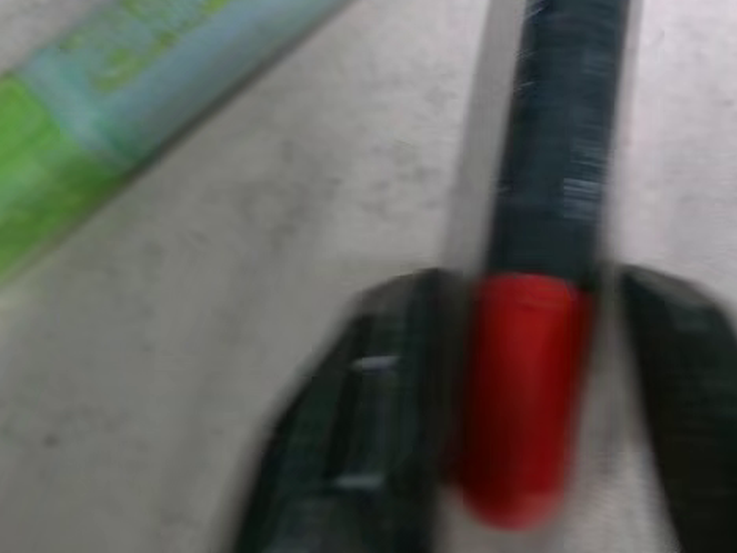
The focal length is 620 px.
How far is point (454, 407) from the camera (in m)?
0.084
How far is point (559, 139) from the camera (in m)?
0.099
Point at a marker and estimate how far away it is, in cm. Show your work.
Position in the image: (531, 328)
Edges: (499, 177), (604, 192)
Size in the image = √((604 - 499)² + (192 - 177)²) = 106 px
Real size ≈ 1.7 cm
Distance = focal length × real size / size in the image = 620 × 1.7 / 106 = 9.9 cm
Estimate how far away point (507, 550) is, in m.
0.088
